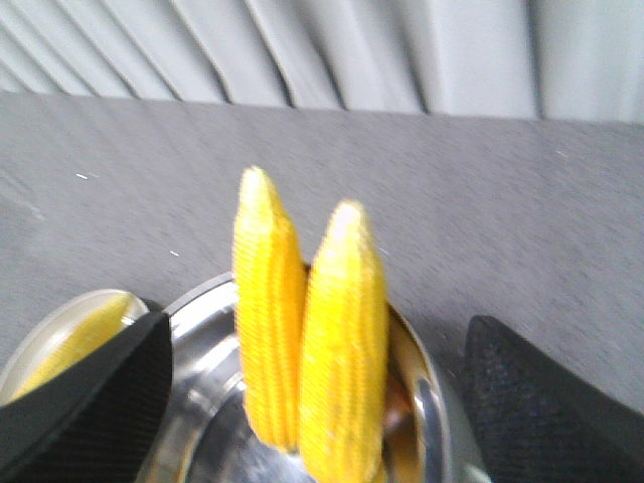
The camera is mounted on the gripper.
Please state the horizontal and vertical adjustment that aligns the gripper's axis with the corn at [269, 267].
Left 2.9 cm and down 5.6 cm.
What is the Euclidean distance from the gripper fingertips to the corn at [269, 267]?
~17.6 cm.
